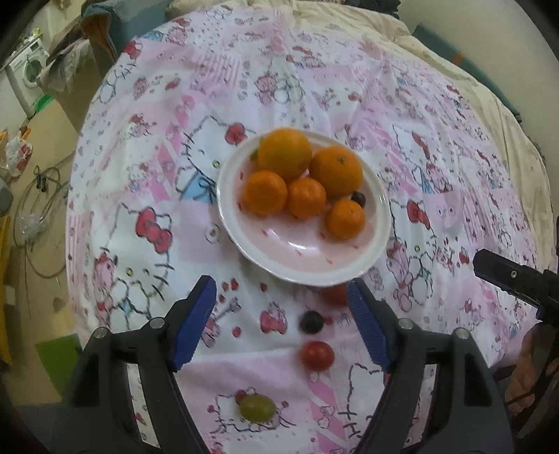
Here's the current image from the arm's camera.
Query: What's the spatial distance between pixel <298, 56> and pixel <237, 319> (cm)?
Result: The distance is about 50.7 cm.
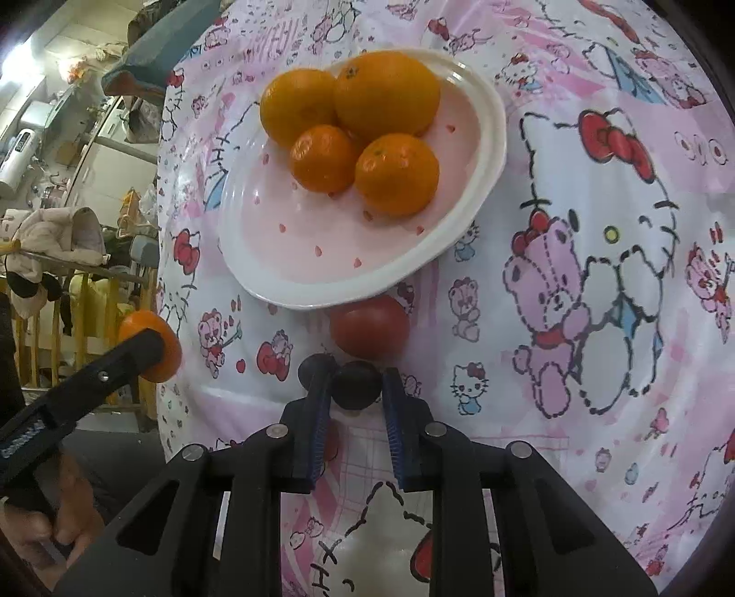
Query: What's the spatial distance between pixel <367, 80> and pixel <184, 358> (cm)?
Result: The distance is about 24.4 cm.
